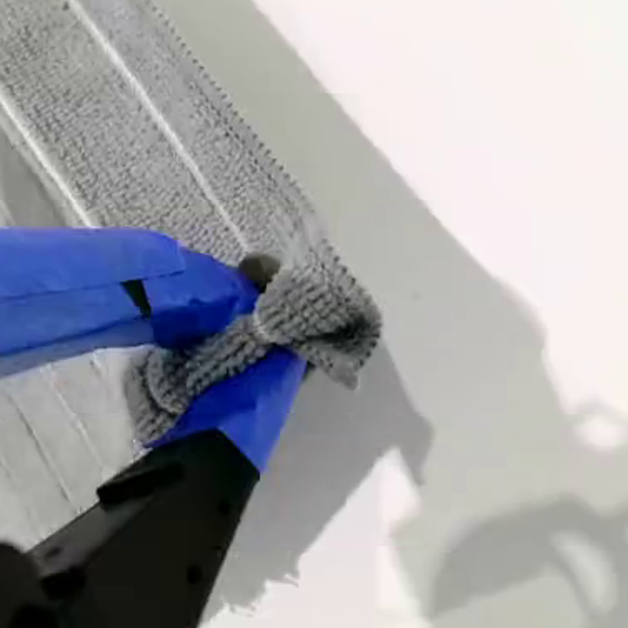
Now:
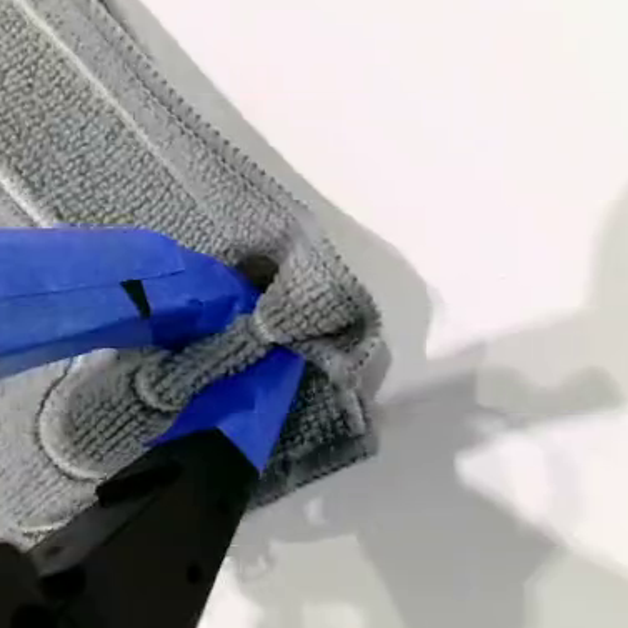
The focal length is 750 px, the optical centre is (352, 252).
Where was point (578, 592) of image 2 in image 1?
out of view
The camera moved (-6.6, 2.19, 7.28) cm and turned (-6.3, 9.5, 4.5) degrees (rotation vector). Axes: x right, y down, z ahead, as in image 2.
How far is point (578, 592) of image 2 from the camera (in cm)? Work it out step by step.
In image 1: out of view, so can't triangulate
Estimated depth ≈ 16.5 cm
